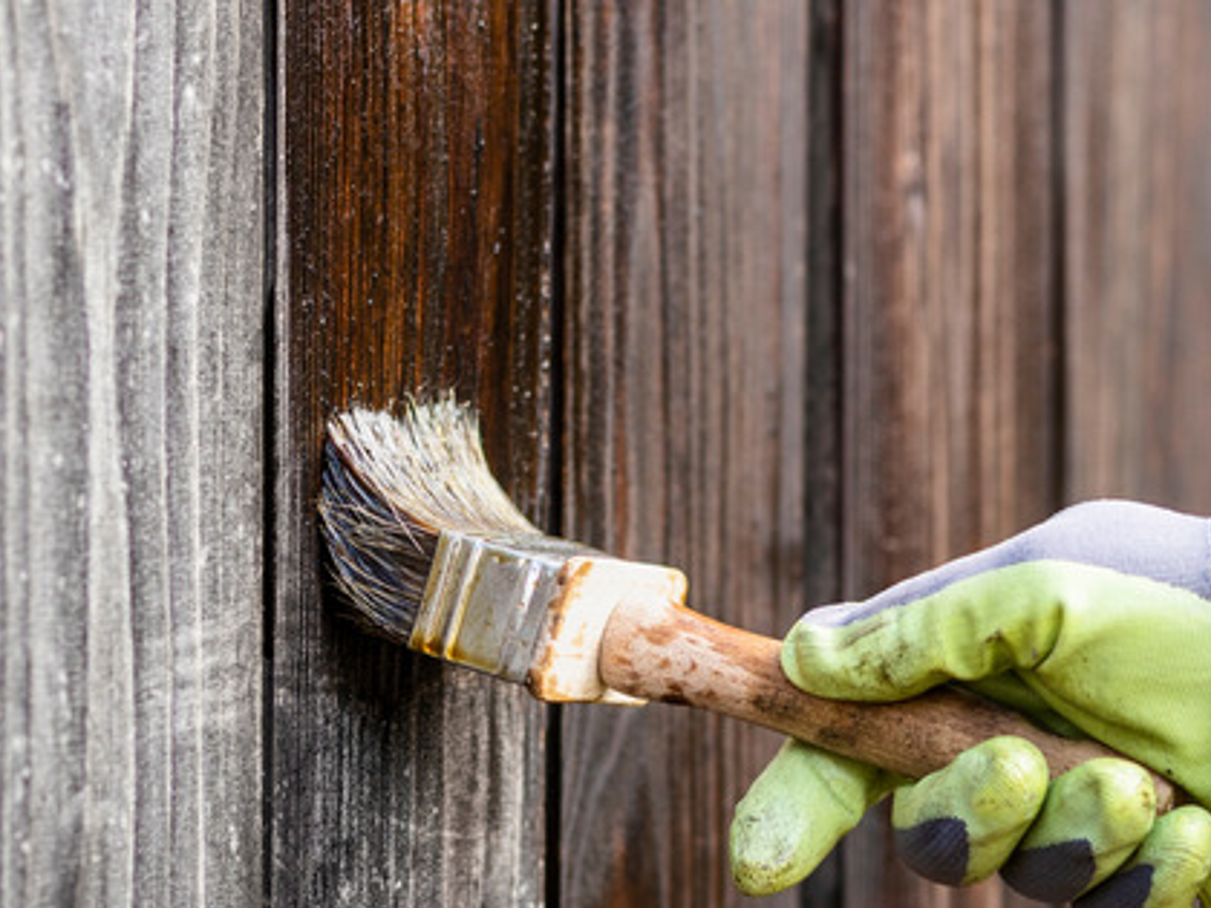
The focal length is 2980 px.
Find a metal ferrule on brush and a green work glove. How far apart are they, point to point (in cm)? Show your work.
Metal ferrule on brush: at (531, 609), depth ~ 65.6 cm
Green work glove: at (1065, 670), depth ~ 68.9 cm
Offset in the image plane ~ 12.6 cm
Depth offset = 68.9 - 65.6 = 3.3 cm
Total distance = sqrt(offset in the image plane**2 + depth offset**2) = sqrt(12.6**2 + 3.3**2) = 13.0 cm
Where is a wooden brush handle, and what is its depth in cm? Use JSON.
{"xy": [791, 710], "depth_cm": 67.8}
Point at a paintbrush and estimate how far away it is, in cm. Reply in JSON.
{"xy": [586, 603], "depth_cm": 66.3}
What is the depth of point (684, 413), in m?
0.816
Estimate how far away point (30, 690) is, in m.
0.600
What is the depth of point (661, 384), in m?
0.809
